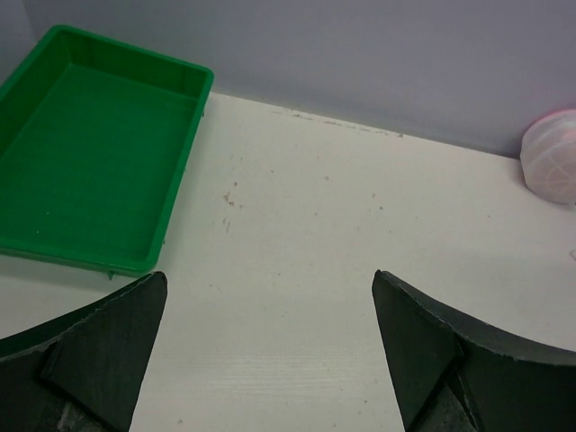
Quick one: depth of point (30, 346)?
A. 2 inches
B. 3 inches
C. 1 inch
B
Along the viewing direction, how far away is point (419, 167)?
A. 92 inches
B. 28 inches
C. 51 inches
B
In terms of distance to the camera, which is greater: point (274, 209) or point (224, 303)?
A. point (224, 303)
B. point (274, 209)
B
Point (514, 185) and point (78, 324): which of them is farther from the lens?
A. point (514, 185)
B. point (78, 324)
A
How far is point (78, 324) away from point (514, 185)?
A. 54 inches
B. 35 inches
B
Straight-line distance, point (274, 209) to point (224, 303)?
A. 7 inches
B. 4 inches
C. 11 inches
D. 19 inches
A
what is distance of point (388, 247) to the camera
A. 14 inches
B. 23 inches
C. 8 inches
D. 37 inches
B
